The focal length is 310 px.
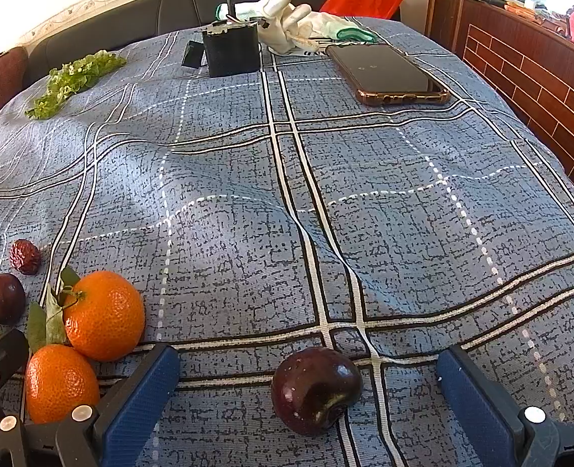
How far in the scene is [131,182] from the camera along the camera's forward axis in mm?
172

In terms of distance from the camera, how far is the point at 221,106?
22.7cm

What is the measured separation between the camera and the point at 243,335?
11.3cm

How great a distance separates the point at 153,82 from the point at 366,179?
0.257 m

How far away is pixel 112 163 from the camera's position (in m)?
0.182

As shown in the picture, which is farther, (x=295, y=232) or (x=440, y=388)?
(x=295, y=232)

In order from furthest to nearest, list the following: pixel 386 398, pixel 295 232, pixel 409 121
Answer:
1. pixel 409 121
2. pixel 295 232
3. pixel 386 398

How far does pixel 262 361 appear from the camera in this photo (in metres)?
0.106

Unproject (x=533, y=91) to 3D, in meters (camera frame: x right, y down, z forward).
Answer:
(0.647, -0.403, 0.567)

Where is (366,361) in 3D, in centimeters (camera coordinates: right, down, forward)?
(2.6, 4.3, 9.4)

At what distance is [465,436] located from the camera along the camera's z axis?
0.240 ft

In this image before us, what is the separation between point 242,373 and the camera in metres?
0.103

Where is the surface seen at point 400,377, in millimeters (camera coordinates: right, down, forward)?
(38, 48, 91)

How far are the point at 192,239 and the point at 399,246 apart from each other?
9.5cm

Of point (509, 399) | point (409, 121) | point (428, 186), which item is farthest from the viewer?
point (409, 121)

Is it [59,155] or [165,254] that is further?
[59,155]

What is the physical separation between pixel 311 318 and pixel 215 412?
0.162ft

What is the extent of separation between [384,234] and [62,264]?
0.571 ft

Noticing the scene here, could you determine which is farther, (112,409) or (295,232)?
(295,232)

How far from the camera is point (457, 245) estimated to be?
0.398ft

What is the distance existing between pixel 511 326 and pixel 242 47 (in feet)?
1.013

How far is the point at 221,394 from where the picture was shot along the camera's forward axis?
99mm

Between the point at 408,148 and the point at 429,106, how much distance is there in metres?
0.065
